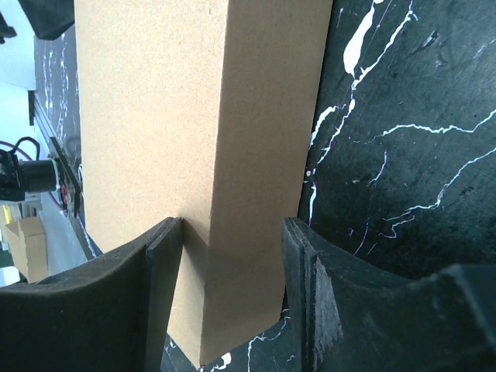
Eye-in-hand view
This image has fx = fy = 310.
How far away along the pointing direction is the cardboard at x=198, y=89 from the gripper fingertips?
Options: 28 mm | 45 mm

28 mm

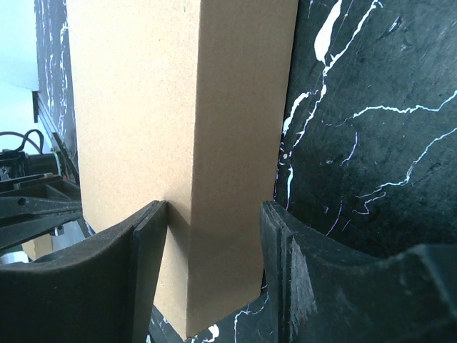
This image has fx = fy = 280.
How far away along the pointing direction is the cardboard at x=180, y=81 from the gripper fingertips?
Options: 28 mm | 56 mm

28 mm

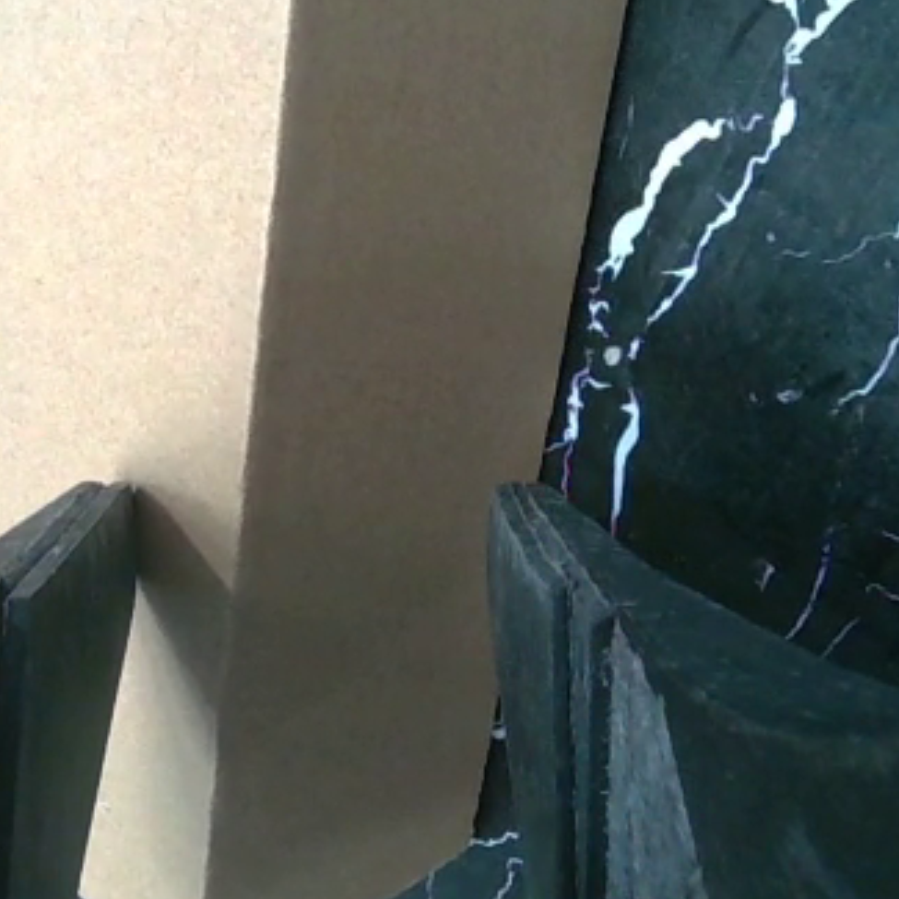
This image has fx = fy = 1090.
How far away along the pointing direction is the cardboard at x=186, y=31 from the gripper fingertips?
Options: 53 mm | 30 mm

30 mm

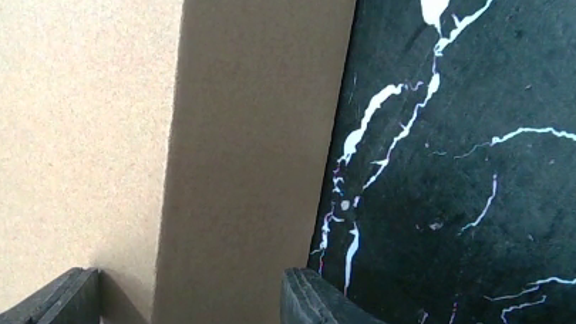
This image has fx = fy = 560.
How far away along the pointing direction is the cardboard at x=125, y=39 from the gripper fingertips?
Options: 30 mm | 59 mm

30 mm

